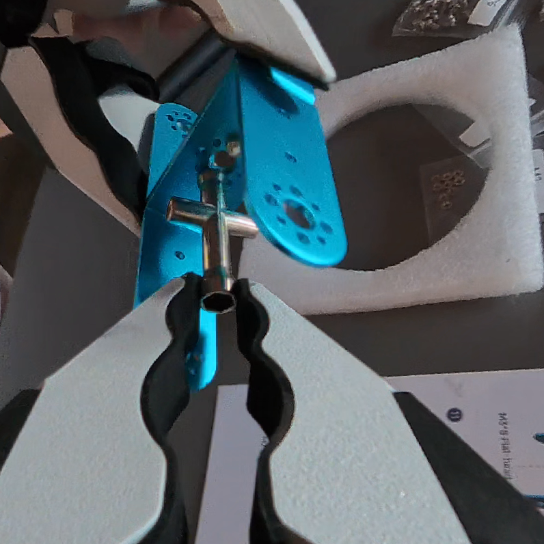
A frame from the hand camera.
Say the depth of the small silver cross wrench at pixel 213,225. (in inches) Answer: 6.2 in.
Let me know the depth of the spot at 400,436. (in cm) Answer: 8.6 cm.
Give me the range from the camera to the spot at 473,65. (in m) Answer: 0.246 m.
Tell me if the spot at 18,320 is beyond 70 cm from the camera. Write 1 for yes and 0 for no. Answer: 0
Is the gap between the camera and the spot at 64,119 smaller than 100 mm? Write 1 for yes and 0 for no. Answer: 0
